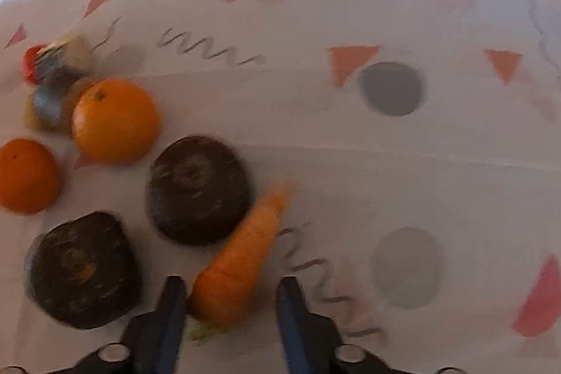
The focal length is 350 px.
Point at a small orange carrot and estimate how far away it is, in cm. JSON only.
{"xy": [224, 287], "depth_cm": 11.2}
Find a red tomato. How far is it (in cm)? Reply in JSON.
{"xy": [30, 55], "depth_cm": 18.8}
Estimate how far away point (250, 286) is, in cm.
11.6
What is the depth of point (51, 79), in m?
0.158
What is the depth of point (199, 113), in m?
0.164
